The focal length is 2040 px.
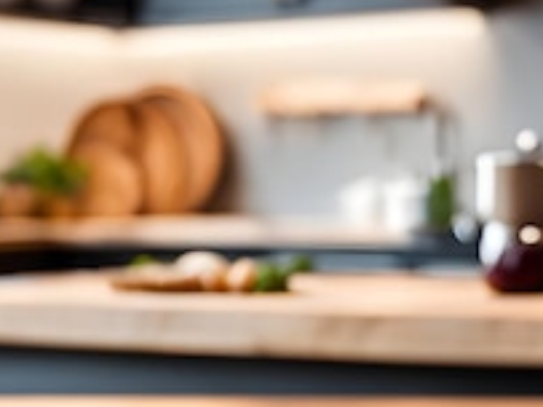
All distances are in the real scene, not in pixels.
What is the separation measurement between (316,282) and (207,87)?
3244mm

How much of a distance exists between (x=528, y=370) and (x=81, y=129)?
3935 mm

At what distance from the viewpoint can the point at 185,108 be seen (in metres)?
6.72

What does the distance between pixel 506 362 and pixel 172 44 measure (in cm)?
413

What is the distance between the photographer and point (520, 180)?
11.4 feet

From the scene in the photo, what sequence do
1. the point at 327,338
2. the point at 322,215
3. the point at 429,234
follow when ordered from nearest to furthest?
the point at 327,338 < the point at 429,234 < the point at 322,215

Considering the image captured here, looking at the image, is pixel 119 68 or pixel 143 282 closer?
pixel 143 282

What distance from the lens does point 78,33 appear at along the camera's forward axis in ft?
22.1

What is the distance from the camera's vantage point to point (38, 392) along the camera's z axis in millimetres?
3218

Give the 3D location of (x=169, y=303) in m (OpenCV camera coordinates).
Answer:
(-0.15, 0.15, 3.06)

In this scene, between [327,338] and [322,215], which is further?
[322,215]

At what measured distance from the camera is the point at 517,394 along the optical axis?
284 cm

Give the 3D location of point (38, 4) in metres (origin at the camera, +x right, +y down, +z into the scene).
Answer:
(-0.72, -0.61, 6.27)

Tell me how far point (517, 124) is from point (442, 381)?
10.9 ft

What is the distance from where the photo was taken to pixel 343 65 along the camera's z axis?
21.4ft

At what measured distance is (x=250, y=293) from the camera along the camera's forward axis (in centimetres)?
323

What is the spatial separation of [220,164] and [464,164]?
881mm

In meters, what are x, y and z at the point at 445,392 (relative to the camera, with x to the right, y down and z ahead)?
(0.25, 0.27, 2.92)

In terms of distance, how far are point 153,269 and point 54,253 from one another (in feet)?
8.36

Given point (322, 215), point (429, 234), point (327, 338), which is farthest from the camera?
point (322, 215)

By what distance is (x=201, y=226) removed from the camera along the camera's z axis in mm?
5827

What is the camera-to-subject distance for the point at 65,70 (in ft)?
22.1

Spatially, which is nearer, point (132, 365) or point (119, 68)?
point (132, 365)
